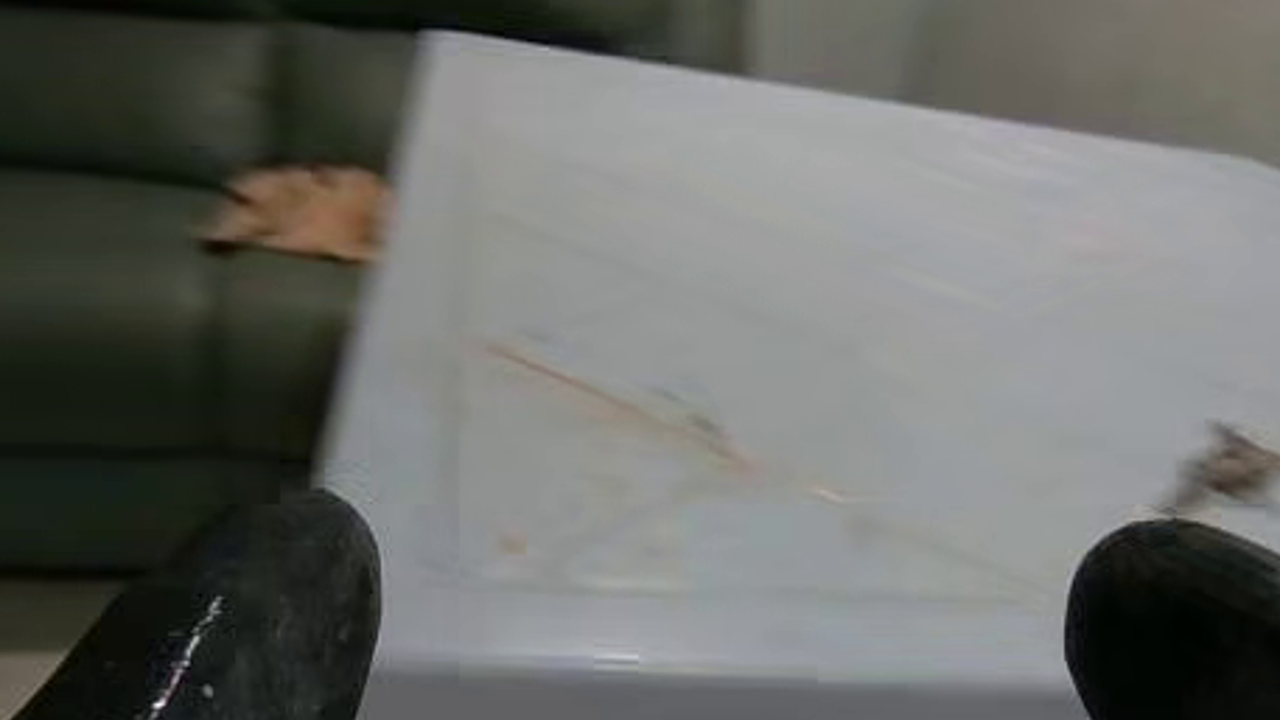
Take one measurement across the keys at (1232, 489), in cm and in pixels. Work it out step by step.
Physical size ≈ 2.7 cm
Edges: (1188, 462), (1259, 506)
Apparent size = √((1259 − 1188)² + (506 − 462)²) = 84 px
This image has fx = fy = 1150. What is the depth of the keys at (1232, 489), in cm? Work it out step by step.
Distance = focal length × physical size ÷ apparent size = 1150 × 2.7 ÷ 84 = 37.0 cm
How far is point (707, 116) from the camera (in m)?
0.77
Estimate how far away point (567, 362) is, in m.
0.39
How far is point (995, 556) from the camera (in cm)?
32.3
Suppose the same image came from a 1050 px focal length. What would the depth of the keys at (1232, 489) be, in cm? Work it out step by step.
Distance = focal length × physical size ÷ apparent size = 1050 × 2.7 ÷ 84 = 33.8 cm
